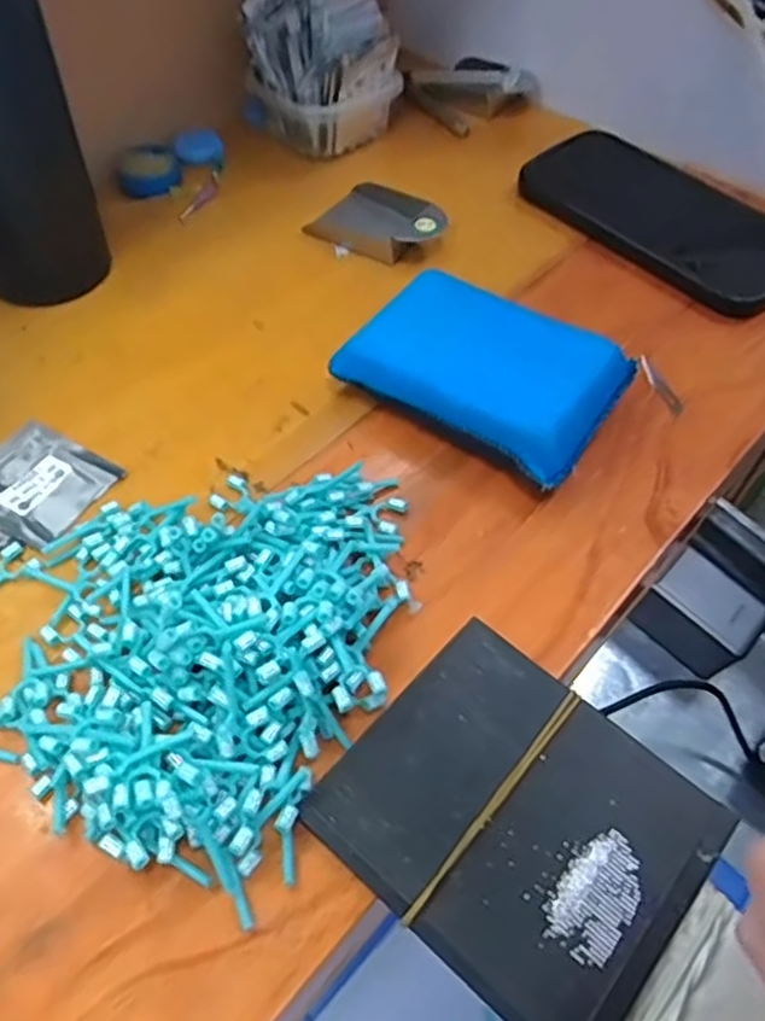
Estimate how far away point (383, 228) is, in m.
0.418
